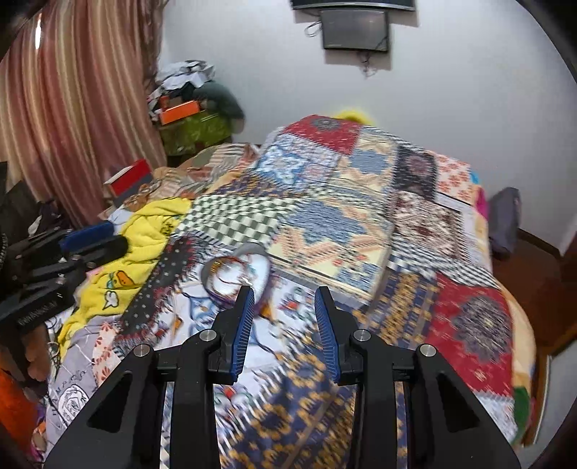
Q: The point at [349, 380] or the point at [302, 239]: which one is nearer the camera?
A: the point at [349, 380]
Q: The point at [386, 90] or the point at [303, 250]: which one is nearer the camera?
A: the point at [303, 250]
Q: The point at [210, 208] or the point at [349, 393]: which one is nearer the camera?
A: the point at [349, 393]
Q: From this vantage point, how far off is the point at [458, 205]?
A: 48.5 centimetres
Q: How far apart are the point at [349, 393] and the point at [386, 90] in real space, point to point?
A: 143.7 centimetres
